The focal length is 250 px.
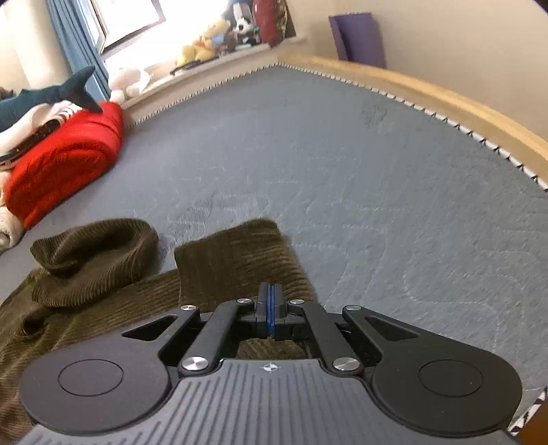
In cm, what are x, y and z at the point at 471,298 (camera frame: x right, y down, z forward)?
(20.1, 6.9, 19.7)

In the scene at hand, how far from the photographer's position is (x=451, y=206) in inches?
11.07

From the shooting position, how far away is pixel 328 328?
0.251 ft

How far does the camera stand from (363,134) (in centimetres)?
45.4

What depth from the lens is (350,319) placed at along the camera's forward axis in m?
0.083

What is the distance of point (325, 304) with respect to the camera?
0.811ft

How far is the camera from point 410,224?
0.928ft

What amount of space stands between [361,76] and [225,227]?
2.027ft

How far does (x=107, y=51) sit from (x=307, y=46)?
1506 mm

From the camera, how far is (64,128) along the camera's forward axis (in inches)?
26.75

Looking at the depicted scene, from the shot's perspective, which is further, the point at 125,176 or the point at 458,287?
the point at 125,176

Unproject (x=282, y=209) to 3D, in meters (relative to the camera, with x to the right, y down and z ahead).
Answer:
(0.011, -0.029, 0.364)

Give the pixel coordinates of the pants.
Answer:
(236, 260)

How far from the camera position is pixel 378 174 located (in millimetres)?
363

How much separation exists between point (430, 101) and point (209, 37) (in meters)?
1.280

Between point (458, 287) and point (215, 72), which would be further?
point (215, 72)

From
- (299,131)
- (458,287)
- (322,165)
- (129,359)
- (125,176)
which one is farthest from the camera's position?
(125,176)

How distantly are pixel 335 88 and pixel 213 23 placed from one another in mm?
985

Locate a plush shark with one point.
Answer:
[41,96]
